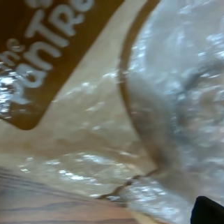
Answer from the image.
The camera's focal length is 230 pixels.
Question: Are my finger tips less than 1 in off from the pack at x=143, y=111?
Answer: no

